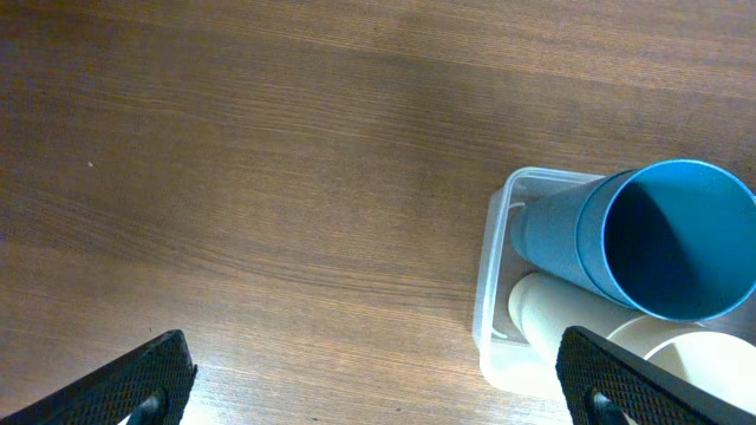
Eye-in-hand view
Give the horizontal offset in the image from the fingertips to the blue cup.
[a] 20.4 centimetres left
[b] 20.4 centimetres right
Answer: [b] 20.4 centimetres right
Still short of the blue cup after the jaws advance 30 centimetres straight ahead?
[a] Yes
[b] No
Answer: [b] No
